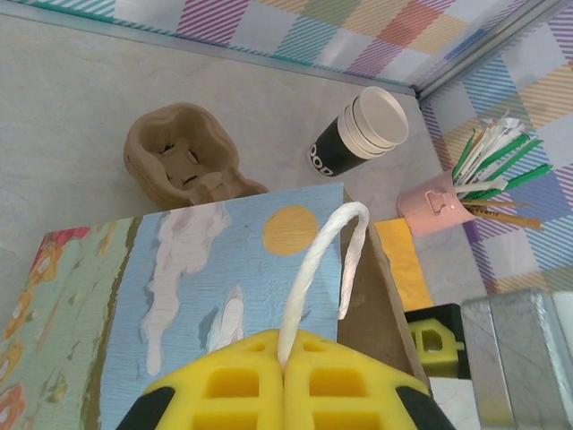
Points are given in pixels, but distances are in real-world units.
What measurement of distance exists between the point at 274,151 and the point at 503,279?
579mm

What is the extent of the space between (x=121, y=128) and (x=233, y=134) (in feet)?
0.50

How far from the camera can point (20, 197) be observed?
1.151 ft

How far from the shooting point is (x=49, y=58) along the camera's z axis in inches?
16.26

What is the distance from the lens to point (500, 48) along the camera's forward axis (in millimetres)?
720

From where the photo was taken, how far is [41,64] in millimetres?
406

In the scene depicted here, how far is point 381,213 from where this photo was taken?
61.9 centimetres

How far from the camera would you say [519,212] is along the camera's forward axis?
71.7 centimetres

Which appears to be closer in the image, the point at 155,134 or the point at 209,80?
the point at 155,134

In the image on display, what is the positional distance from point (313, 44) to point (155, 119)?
0.38 meters

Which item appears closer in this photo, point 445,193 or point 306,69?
point 445,193

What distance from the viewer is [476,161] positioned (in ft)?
1.82

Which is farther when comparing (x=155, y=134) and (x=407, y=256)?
(x=407, y=256)

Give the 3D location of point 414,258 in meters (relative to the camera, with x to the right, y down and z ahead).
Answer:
(0.236, 0.075, 0.620)

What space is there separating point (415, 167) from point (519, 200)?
0.22 m

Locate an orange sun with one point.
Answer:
(292, 229)

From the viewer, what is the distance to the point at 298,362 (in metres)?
0.07

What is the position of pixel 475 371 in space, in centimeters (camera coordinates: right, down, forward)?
(5.7, 4.6, 10.2)
